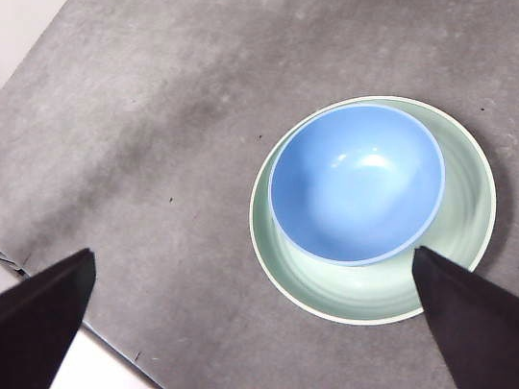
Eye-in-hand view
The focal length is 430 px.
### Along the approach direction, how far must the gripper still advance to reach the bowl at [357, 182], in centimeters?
24.8 cm.

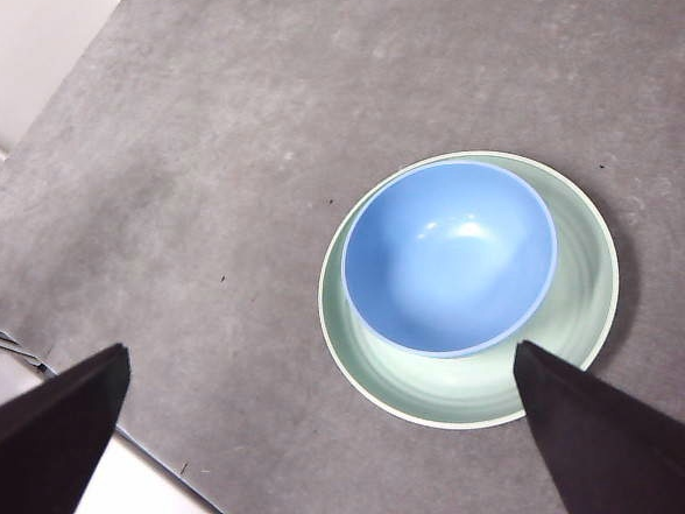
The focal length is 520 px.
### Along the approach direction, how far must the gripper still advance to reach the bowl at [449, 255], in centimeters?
25.1 cm.

